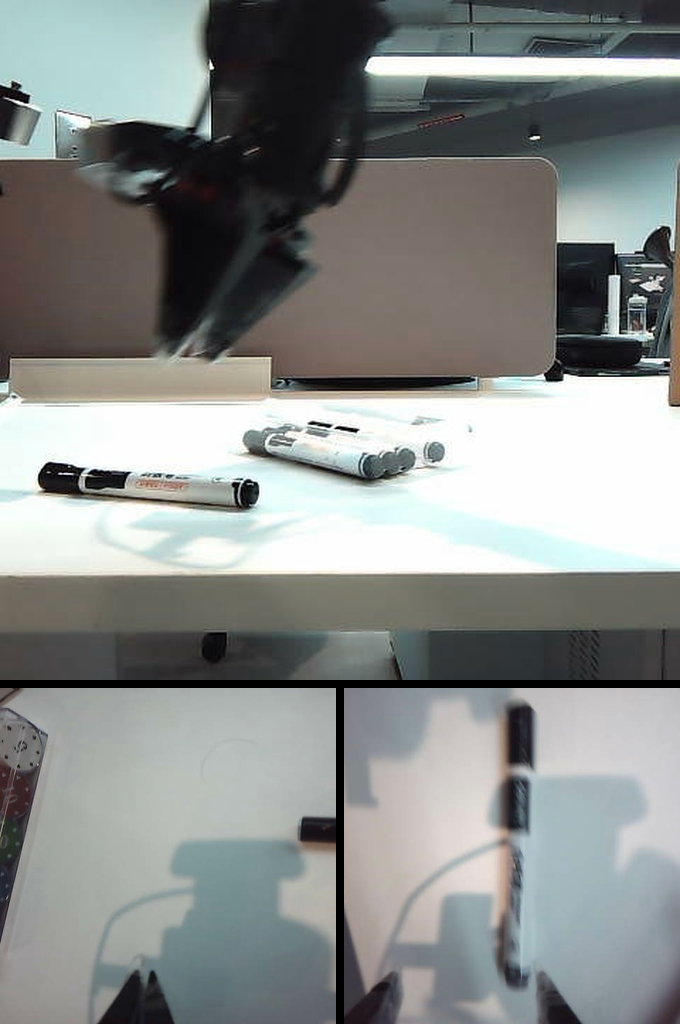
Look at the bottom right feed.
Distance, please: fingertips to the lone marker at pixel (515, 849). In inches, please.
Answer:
From the end effector fingertips to the lone marker at pixel (515, 849) it is 3.6 inches.
